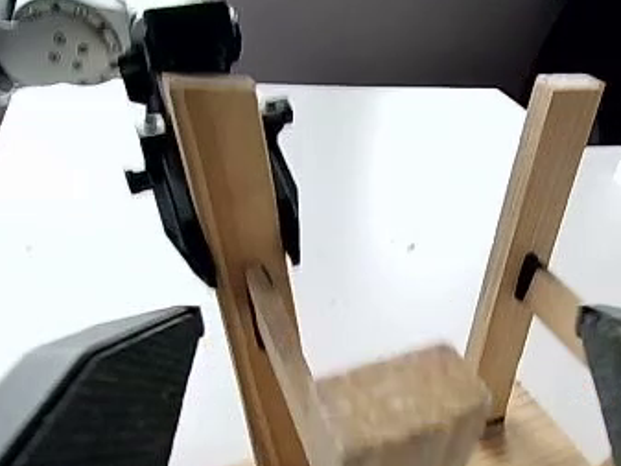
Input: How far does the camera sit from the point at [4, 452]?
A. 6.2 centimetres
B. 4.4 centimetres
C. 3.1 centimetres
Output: A. 6.2 centimetres
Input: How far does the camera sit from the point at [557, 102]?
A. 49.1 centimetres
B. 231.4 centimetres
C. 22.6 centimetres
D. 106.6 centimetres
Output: C. 22.6 centimetres
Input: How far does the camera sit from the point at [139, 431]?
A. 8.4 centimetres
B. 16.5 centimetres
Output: A. 8.4 centimetres
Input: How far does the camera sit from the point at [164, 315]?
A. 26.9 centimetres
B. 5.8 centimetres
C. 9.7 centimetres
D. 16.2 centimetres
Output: C. 9.7 centimetres
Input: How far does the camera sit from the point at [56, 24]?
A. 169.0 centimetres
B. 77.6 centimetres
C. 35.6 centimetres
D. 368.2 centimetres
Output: C. 35.6 centimetres
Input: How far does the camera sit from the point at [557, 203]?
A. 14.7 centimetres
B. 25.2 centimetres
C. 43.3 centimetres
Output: B. 25.2 centimetres
